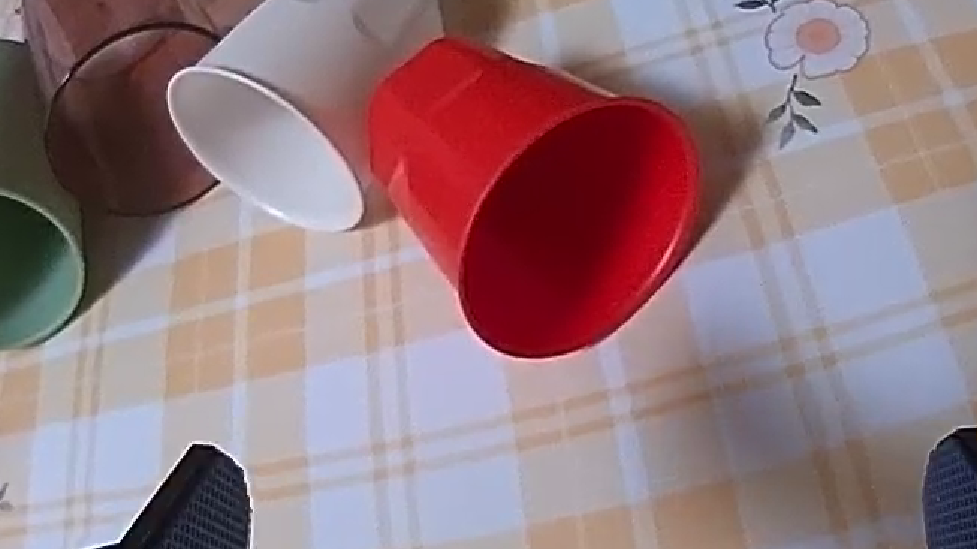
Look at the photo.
Q: Do you think the red cup at x=555, y=196 is narrow enough for the gripper fingers if they open to 20 cm? Answer in JSON.
A: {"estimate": true}
Q: Move the white cup at x=296, y=75, not the camera: which way, horizontally, gets it centred in the image? Answer in JSON.
A: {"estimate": "right"}
Q: Across the image, toward the red cup at x=555, y=196, which way does the white cup at x=296, y=75 need to go? Left or right? Answer in JSON.
A: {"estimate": "right"}
Q: Vertical direction only, in the image: which way is the white cup at x=296, y=75 from the red cup at x=555, y=196, up or down? Answer in JSON.
A: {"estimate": "up"}
